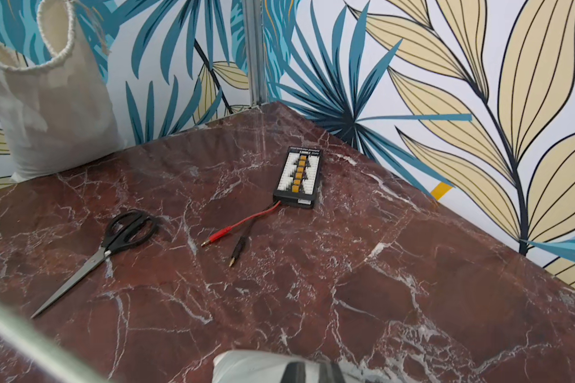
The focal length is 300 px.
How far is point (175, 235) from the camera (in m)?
0.44
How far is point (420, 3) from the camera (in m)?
0.43
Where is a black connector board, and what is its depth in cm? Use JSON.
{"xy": [296, 191], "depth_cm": 49.5}
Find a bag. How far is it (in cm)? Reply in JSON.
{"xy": [52, 101], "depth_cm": 36.0}
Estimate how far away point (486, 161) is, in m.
0.45
